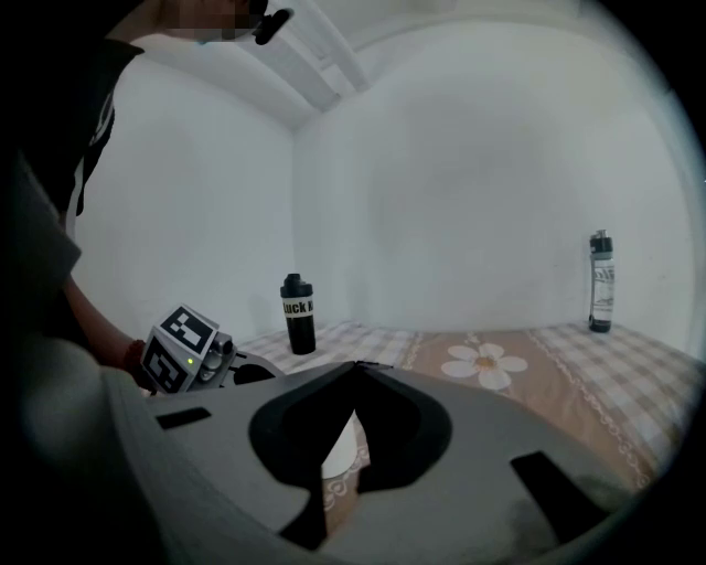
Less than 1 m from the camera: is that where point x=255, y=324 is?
yes
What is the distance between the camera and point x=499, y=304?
0.392 m
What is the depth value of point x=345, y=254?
0.644 m
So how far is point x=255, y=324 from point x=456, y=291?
0.737 m
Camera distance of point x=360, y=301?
0.623 m
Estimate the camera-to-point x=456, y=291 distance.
0.456 m
